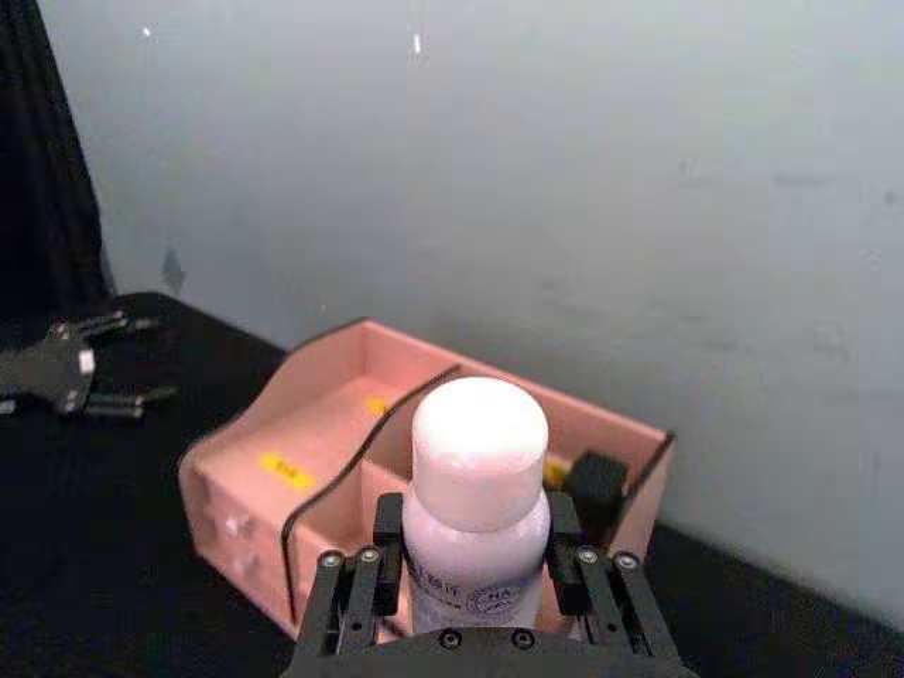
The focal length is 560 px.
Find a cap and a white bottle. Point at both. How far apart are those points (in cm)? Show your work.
Cap: at (482, 430), depth ≈ 13.0 cm
White bottle: at (475, 512), depth ≈ 12.9 cm
Offset across the image ≈ 1.9 cm
Depth offset = 13.0 - 12.9 = 0.1 cm
Distance = √(offset across the image² + depth offset²) = √(1.9² + 0.1²) = 1.9 cm
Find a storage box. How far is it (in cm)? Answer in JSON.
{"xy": [284, 486], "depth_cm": 37.5}
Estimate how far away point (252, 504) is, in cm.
35.8
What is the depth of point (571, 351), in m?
0.486
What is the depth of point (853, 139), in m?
0.323
